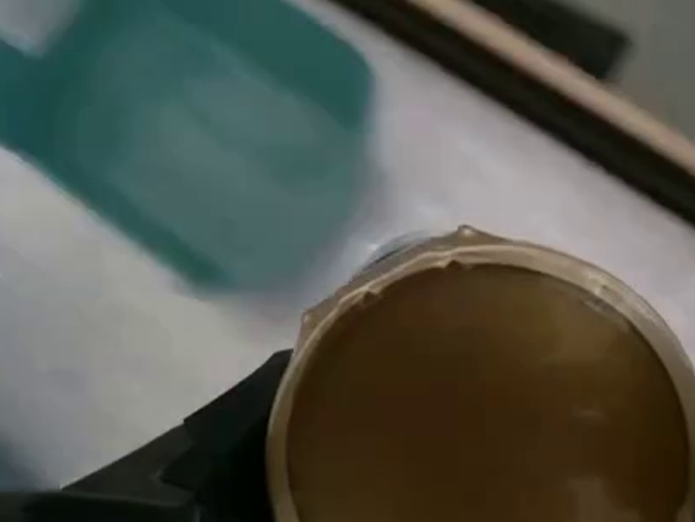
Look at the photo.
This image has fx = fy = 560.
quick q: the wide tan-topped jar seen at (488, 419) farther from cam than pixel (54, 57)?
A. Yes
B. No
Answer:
B
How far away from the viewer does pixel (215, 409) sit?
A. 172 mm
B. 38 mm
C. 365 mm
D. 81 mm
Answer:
D
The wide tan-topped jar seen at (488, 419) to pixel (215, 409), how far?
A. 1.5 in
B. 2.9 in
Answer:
A
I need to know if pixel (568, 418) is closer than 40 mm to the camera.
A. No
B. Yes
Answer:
A
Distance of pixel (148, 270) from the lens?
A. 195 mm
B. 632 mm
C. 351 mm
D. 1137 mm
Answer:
C
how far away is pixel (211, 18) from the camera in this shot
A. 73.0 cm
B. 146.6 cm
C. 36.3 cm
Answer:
C
